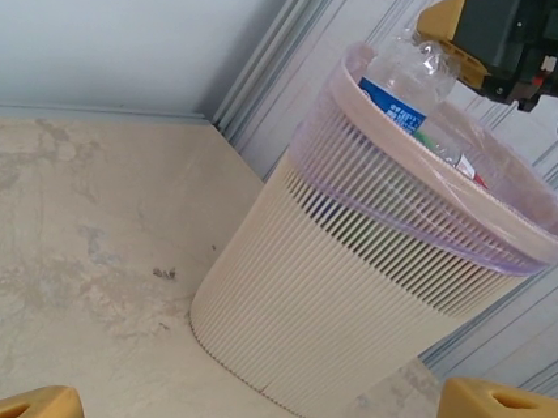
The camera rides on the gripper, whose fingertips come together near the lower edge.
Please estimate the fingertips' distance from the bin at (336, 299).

36.4 cm.

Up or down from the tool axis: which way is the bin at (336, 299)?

Down.

